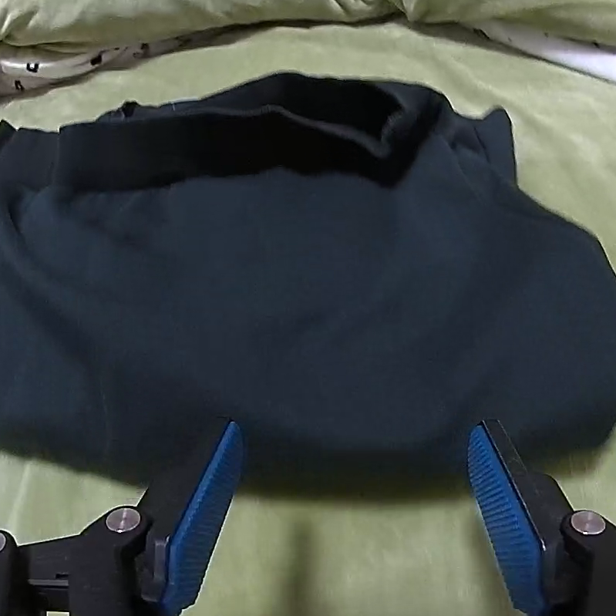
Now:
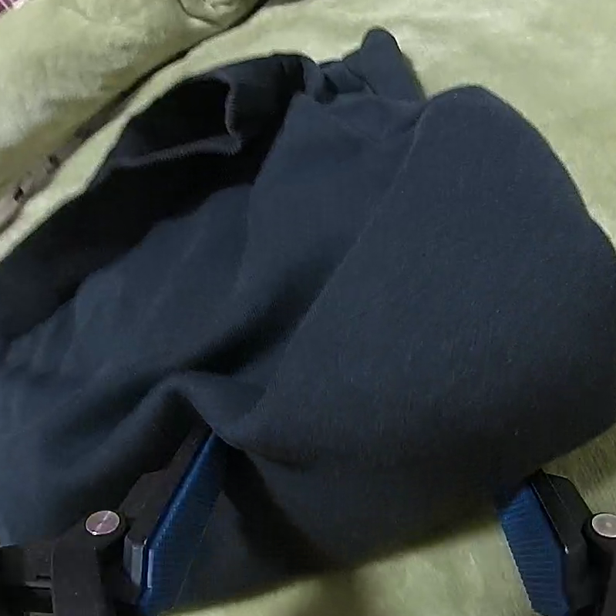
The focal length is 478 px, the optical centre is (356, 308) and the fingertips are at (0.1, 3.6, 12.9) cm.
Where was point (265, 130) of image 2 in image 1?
[401, 147]
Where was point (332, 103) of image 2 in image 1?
[459, 154]
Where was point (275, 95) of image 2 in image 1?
[415, 120]
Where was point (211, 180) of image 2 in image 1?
[339, 161]
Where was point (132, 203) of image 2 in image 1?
[265, 143]
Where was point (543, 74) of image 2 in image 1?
[603, 208]
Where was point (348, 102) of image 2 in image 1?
[471, 160]
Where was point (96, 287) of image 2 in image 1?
[199, 190]
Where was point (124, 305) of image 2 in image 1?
[239, 223]
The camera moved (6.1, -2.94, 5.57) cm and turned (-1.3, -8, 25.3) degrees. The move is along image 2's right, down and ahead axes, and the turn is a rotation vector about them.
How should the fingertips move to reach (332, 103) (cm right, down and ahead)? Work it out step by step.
Match in image 1: (459, 154)
Lens distortion: significant, but it mostly cancels in the depth
With the camera's turn undone = (459, 154) rotated by (1.3, 8, -25.3) degrees = (448, 92)
Shift in x = 448 - 332 = 116 px
Pixels from centre = 448 - 356 = 92 px
Depth = (focal length * move right - pixels from centre * move ahead) / shift = (478 * 6.1 - 92 * 5.57) / 116 = (2915.8 - 512.44) / 116 = 2403.36 / 116 = 20.7 cm
Right of the camera: about -1.1 cm
Down from the camera: about -9.6 cm
From the fingertips = (right, down, depth) - fingertips = (-1.1, -9.6, 20.7) - (0.1, 3.6, 12.9) = (-1.2, -13.2, 7.8) cm
Between the fingers? no
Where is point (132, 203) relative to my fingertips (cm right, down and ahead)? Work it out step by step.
Match in image 1: (265, 143)
Lens distortion: too large to triangulate
Estimated depth: about 21.5 cm
Right of the camera: about -11.1 cm
Down from the camera: about -5.2 cm
From the fingertips = (right, down, depth) - fingertips = (-11.1, -5.2, 21.5) - (0.1, 3.6, 12.9) = (-11.2, -8.8, 8.6) cm
Between the fingers? no
